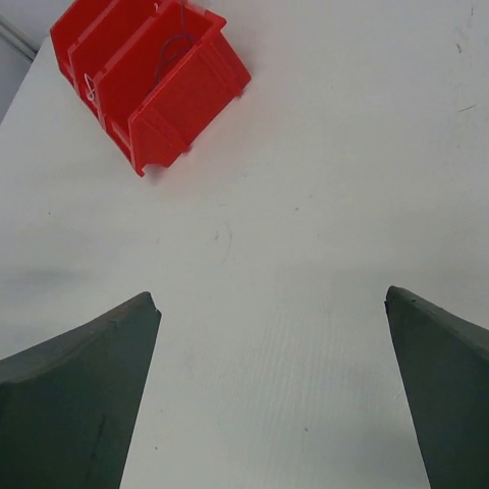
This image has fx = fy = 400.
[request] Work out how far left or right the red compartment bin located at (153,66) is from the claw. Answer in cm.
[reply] 15.2 cm to the left to line up with the red compartment bin located at (153,66).
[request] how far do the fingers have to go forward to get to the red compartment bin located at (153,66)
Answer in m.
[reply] 0.407 m from the fingertips.
